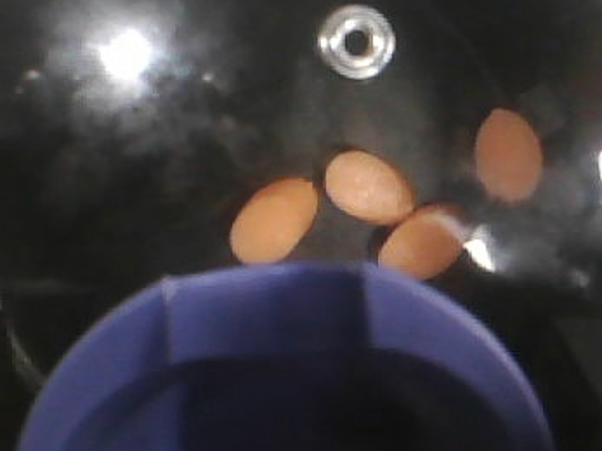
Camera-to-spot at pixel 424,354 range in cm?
9.1

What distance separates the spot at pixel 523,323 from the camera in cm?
21.9

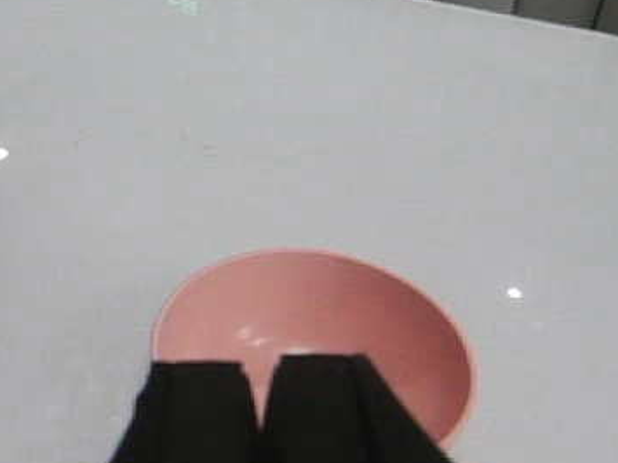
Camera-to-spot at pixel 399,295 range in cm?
39.9

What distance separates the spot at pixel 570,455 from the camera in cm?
40.6

